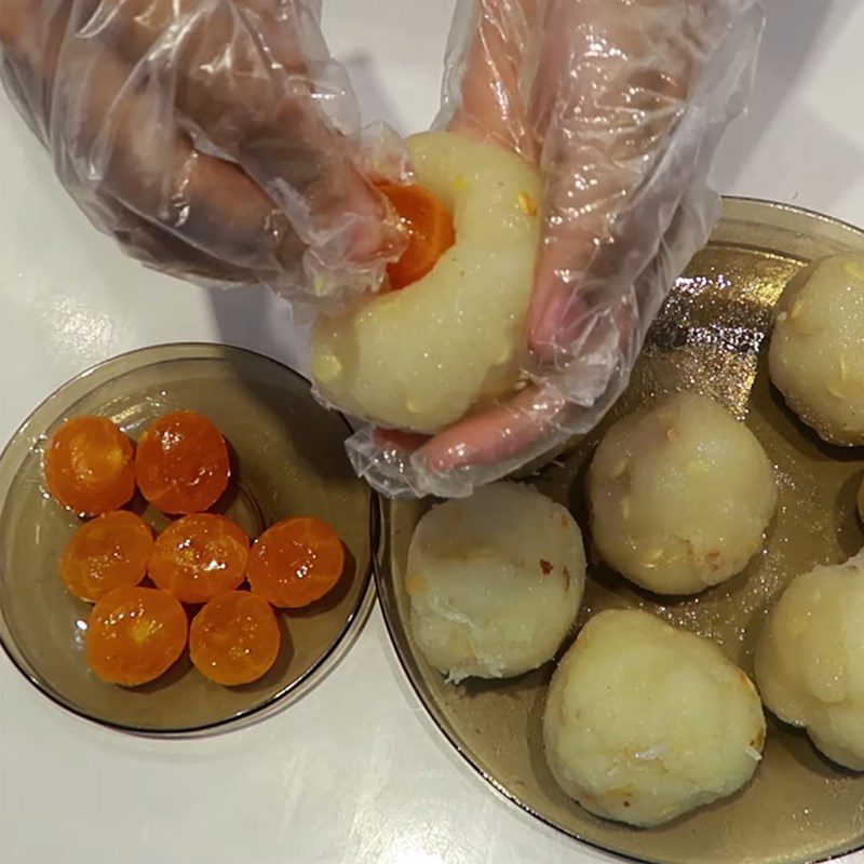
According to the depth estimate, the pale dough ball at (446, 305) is 376 millimeters from the camera.
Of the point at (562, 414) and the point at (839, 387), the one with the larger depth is the point at (839, 387).
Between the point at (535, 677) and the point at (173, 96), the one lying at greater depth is the point at (535, 677).
